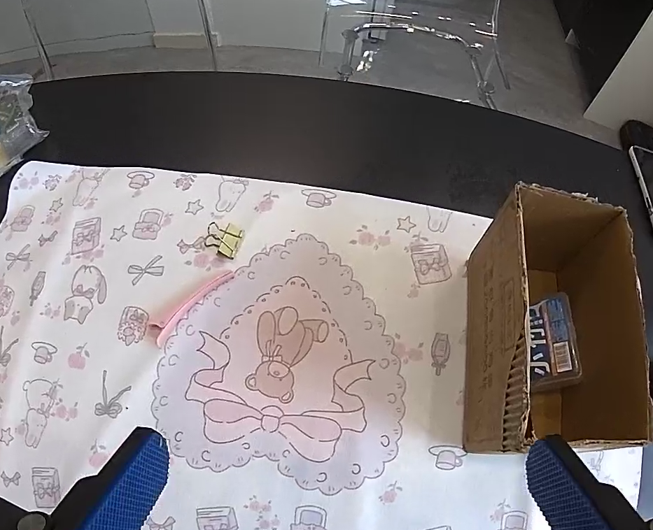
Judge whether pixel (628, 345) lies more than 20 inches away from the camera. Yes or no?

no

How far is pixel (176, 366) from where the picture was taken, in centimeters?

The camera is 37.9 centimeters from pixel (176, 366).

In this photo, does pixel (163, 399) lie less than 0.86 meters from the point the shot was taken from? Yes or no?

yes

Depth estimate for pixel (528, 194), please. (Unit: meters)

It's roughly 0.326 meters from the lens.

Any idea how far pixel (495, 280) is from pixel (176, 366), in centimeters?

~29.3 centimeters

